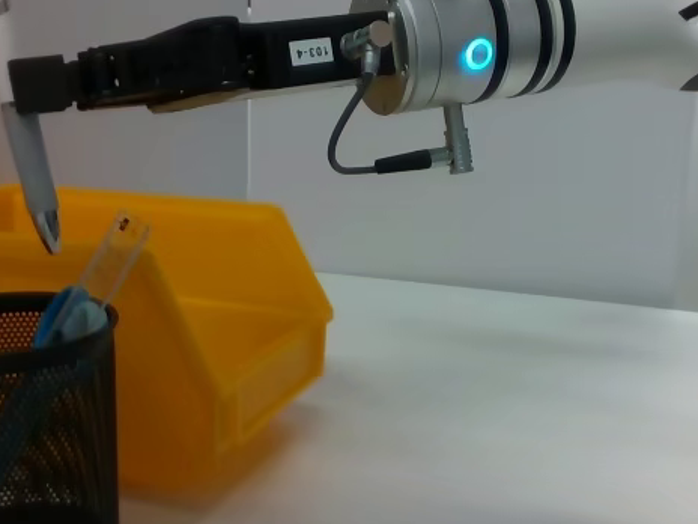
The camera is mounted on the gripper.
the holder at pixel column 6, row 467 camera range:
325 mm
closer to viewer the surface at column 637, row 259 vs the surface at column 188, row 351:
the surface at column 188, row 351
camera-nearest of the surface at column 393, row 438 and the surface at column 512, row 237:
the surface at column 393, row 438
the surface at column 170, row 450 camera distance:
421 mm
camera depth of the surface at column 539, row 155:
802 mm
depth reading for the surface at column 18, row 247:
419 mm
